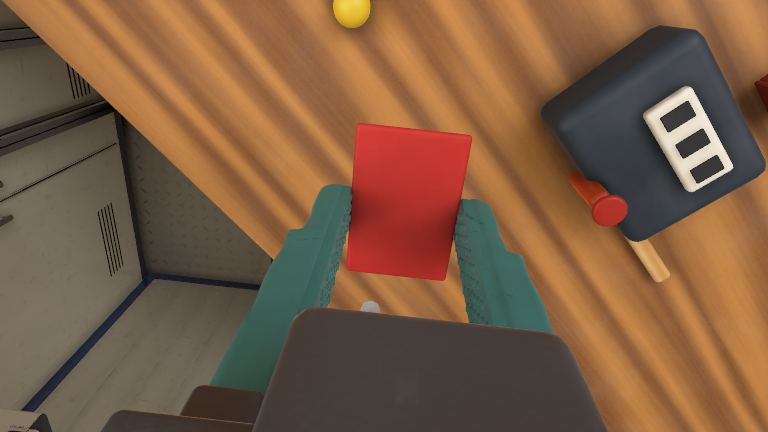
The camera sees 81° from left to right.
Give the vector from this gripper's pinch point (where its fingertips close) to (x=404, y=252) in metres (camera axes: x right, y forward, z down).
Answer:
(0.000, 0.005, 0.016)

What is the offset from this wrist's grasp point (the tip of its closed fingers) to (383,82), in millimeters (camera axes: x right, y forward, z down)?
(-8, 173, -100)

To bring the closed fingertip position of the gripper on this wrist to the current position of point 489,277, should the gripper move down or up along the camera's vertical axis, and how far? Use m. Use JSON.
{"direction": "down", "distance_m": 0.018}

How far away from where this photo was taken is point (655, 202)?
12.38 inches

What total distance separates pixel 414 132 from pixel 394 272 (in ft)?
0.187

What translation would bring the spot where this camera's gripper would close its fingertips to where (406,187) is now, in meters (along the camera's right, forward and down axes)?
(0.001, -0.007, -0.009)

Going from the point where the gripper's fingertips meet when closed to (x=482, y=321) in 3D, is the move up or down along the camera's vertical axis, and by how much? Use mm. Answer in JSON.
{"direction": "down", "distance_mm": 27}

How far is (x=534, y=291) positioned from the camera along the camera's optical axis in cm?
11.4

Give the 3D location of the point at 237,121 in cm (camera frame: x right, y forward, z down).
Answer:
(-11.8, 36.2, -7.6)

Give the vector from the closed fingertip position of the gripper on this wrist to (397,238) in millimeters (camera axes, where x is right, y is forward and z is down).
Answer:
(-2, 2, 10)

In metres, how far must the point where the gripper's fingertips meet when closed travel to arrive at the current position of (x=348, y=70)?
0.205

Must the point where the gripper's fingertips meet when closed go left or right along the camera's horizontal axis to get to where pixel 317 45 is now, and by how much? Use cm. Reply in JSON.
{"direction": "left", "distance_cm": 5.7}

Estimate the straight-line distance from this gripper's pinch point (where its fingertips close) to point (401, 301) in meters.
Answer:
0.276

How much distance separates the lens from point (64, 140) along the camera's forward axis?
807 millimetres

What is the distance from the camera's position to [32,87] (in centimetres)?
72.3

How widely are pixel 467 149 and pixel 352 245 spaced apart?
5.6 cm

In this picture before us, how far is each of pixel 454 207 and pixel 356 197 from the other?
0.118ft

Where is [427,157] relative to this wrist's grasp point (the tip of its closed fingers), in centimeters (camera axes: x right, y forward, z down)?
(0.8, -1.3, -1.9)

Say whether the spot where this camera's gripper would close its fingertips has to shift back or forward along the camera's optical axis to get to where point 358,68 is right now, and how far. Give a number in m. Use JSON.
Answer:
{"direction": "forward", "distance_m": 0.170}

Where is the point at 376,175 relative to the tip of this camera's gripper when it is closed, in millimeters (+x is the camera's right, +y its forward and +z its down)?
(-10, -9, -13)
